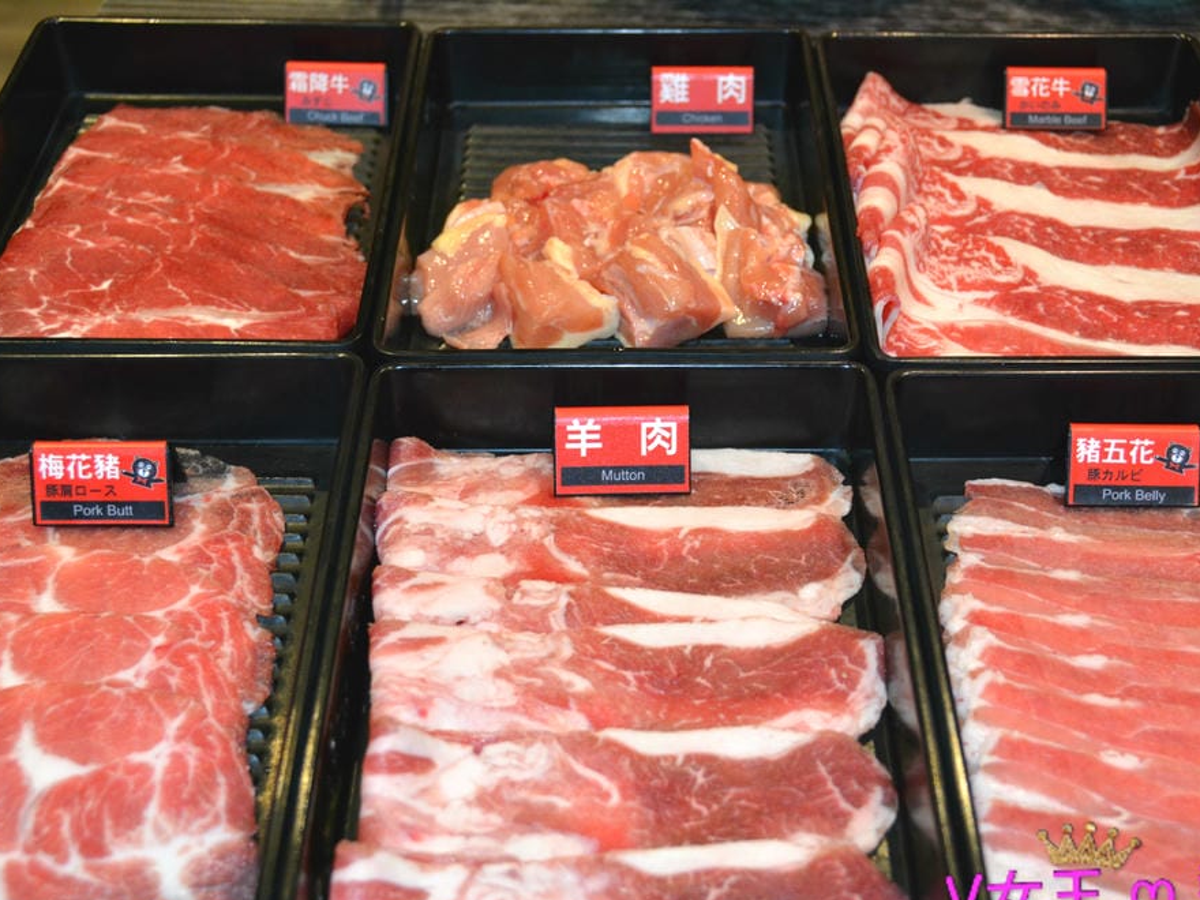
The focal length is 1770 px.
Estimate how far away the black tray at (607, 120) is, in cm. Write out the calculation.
Edges: (395, 193), (834, 196)
Actual size ~ 20.0 cm
Apparent size = sqrt((834 - 395)**2 + (196 - 193)**2) = 439 px
Depth = focal length * actual size / apparent size = 1770 * 20.0 / 439 = 80.6 cm
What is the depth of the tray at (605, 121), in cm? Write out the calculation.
Edges: (395, 197), (834, 197)
Actual size ~ 20.0 cm
Apparent size = 834 - 395 = 439 px
Depth = focal length * actual size / apparent size = 1770 * 20.0 / 439 = 80.6 cm
